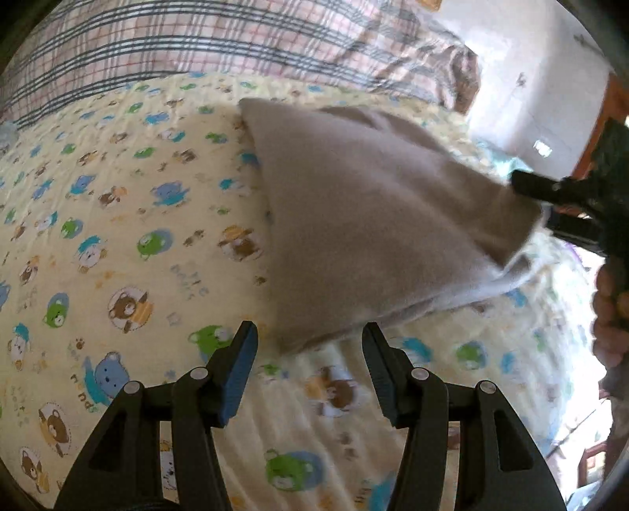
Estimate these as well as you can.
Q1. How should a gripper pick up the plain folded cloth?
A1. Pinch an edge gently and lift slowly.

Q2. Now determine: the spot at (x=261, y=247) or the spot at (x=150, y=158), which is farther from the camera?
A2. spot at (x=150, y=158)

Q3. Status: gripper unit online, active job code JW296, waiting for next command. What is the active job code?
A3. JW296

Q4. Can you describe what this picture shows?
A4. A black gripper reaches over a bed with a cartoon animal sheet, where a greyish-brown cloth lies folded near a plaid fabric, and a hand holds another black device at the right.

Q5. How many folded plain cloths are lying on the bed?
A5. There is one folded plain cloth on the bed.

